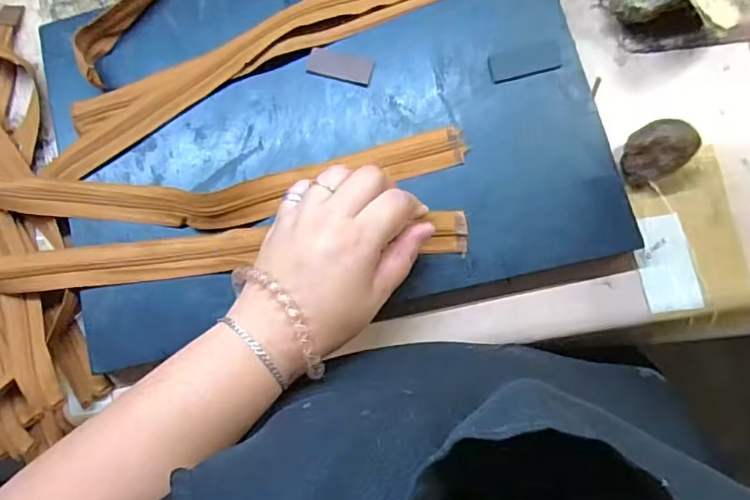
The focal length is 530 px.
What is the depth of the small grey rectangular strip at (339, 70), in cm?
40.5
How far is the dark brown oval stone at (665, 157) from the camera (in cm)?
37.1
